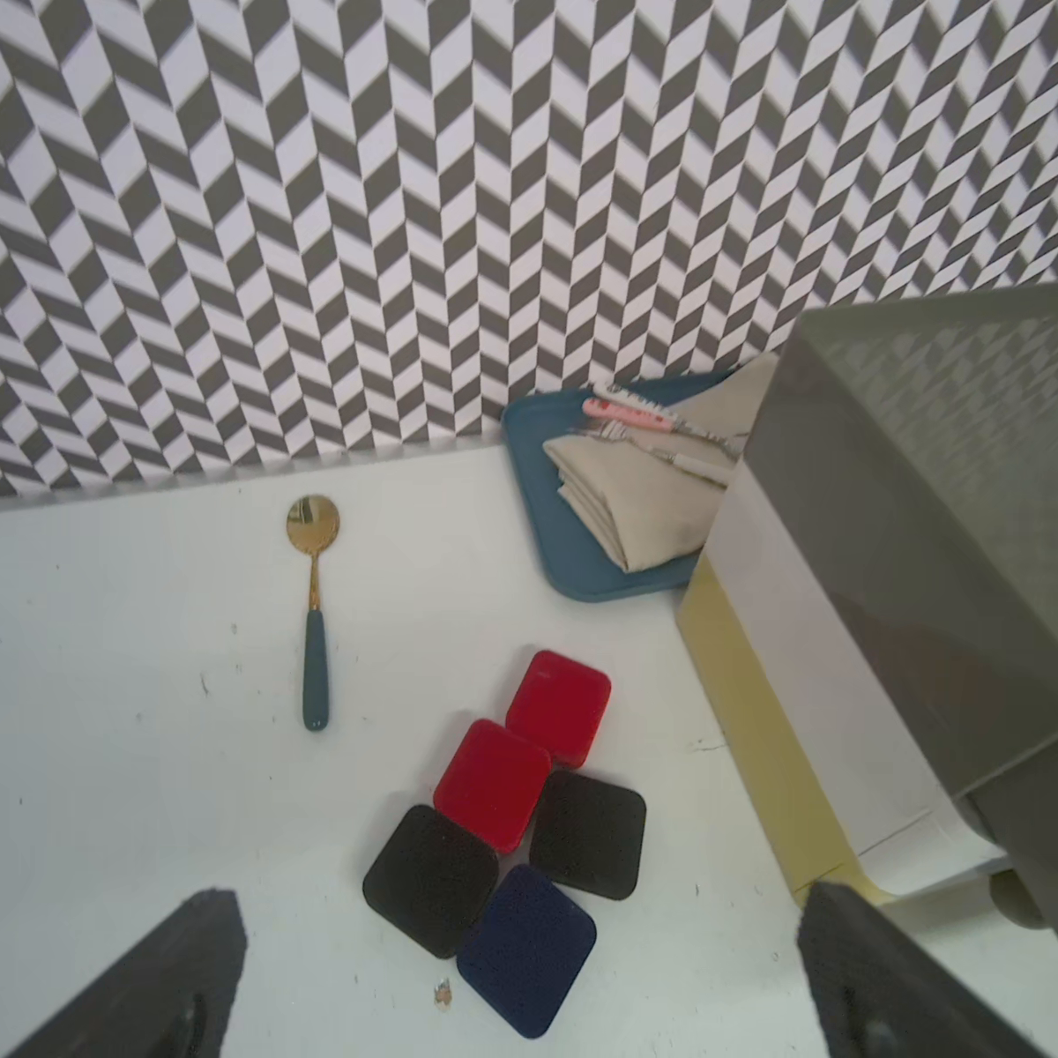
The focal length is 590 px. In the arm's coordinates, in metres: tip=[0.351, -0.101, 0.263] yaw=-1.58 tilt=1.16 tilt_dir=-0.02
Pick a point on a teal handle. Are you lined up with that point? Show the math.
Teal handle: pixel (316, 674)
Where the gripper would land if it went straight down: (474, 1021)
Offset right in the picture ~ -0.108 m
Offset up in the picture ~ 0.175 m
Picture right, in the arm's axes = (cos(yaw), sin(yaw)) = (cos(-1.58), sin(-1.58)) = (-0.009, -1.000)
Picture up, in the arm's axes = (-sin(yaw), cos(yaw)) = (1.000, -0.009)
Move = offset right * picture right + offset up * picture up = -0.108 * (-0.009, -1.000) + 0.175 * (1.000, -0.009) = (0.176, 0.106) m
Target = tip + move = (0.351, -0.101) + (0.176, 0.106) = (0.527, 0.005) m
Distance to move = sqrt(0.176**2 + 0.106**2) = 0.205 m
Lined up (within 0.02 m)? 0.205 >= 0.02, so no
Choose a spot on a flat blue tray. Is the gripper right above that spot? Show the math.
Flat blue tray: pixel (584, 569)
Where the gripper would land if it went straight down: (474, 1021)
Offset right in the picture ~ 0.082 m
Offset up in the picture ~ 0.262 m
Picture right, in the arm's axes = (cos(yaw), sin(yaw)) = (cos(-1.58), sin(-1.58)) = (-0.009, -1.000)
Picture up, in the arm's axes = (-sin(yaw), cos(yaw)) = (1.000, -0.009)
Move = offset right * picture right + offset up * picture up = 0.082 * (-0.009, -1.000) + 0.262 * (1.000, -0.009) = (0.261, -0.084) m
Target = tip + move = (0.351, -0.101) + (0.261, -0.084) = (0.612, -0.185) m
Distance to move = sqrt(0.261**2 + (-0.084)**2) = 0.274 m
Lined up (within 0.02 m)? 0.274 >= 0.02, so no
